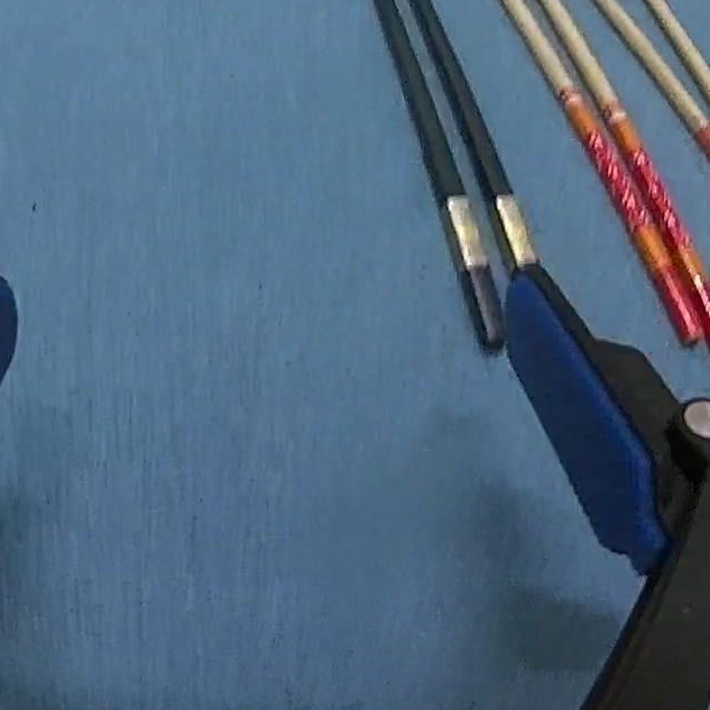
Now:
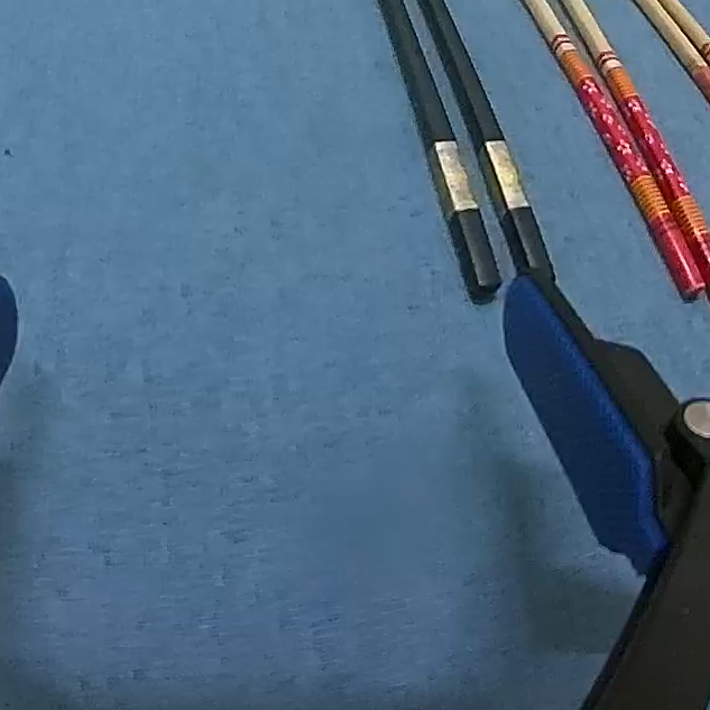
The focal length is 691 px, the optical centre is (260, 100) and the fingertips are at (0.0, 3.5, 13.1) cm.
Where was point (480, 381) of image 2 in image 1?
[487, 427]
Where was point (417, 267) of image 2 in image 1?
[427, 319]
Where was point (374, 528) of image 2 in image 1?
[384, 568]
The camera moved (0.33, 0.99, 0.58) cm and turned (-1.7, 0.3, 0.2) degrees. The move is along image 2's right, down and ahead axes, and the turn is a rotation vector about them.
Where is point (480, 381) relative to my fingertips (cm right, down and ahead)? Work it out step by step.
Same point in image 1: (487, 427)
Lens distortion: too large to triangulate
Estimated depth: about 13.3 cm
Right of the camera: about 4.7 cm
Down from the camera: about 6.0 cm
Offset = (right, down, depth) - fingertips = (4.7, 6.0, 13.3) - (0.0, 3.5, 13.1) = (4.7, 2.5, 0.2) cm
Between the fingers? no
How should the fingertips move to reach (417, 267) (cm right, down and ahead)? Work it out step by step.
Same point in image 1: (427, 319)
Lens distortion: too large to triangulate
Estimated depth: about 15.2 cm
Right of the camera: about 3.6 cm
Down from the camera: about 3.8 cm
Offset = (right, down, depth) - fingertips = (3.6, 3.8, 15.2) - (0.0, 3.5, 13.1) = (3.6, 0.3, 2.1) cm
Between the fingers? no
